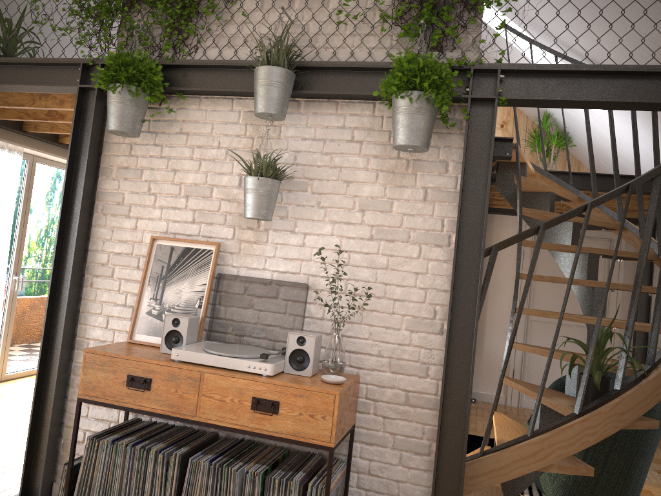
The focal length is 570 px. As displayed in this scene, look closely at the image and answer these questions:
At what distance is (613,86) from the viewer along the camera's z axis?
263 cm

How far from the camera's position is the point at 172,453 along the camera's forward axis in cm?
264

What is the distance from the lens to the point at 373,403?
2.81m

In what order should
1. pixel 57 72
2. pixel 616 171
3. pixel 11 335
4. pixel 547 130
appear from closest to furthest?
pixel 57 72 → pixel 616 171 → pixel 11 335 → pixel 547 130

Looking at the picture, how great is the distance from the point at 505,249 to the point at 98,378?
5.65 metres

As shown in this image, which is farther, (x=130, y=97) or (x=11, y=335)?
(x=11, y=335)

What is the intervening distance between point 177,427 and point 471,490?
1509mm

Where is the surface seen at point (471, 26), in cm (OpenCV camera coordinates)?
(71, -99, 286)

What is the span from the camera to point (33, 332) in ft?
19.6

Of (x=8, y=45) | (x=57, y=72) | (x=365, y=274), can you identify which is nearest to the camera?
(x=365, y=274)

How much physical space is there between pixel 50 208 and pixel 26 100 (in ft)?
7.06

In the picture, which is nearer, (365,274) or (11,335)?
(365,274)

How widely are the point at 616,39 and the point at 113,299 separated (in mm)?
3817

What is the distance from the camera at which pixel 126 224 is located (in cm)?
326

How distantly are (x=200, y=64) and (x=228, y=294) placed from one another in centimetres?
126

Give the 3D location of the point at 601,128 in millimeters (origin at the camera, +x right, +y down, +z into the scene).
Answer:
(2695, -943, 5691)

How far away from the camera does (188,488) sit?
2.54m

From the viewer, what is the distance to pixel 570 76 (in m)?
2.68

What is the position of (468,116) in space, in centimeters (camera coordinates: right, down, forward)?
(66, -51, 273)

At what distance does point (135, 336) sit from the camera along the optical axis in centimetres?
303

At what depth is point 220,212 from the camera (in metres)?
3.12

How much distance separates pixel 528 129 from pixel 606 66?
4.30m
